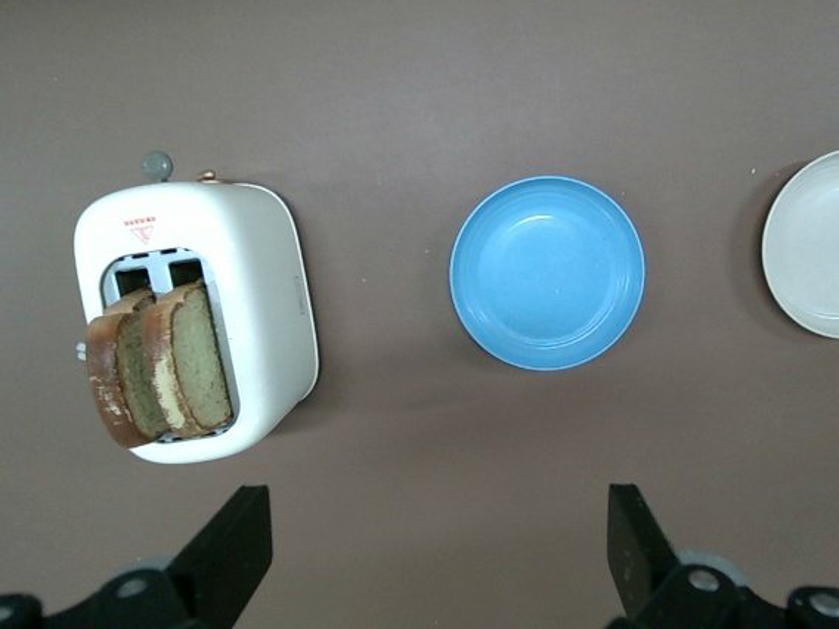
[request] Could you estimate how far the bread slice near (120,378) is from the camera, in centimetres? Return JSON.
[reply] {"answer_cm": 38.7}
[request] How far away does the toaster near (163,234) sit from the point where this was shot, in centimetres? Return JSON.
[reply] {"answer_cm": 43.1}
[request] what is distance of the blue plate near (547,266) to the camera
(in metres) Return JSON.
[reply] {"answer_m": 0.598}
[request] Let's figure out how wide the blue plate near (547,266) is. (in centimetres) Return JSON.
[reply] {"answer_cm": 19.8}
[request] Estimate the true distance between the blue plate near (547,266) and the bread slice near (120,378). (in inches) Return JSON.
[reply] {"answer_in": 15.3}
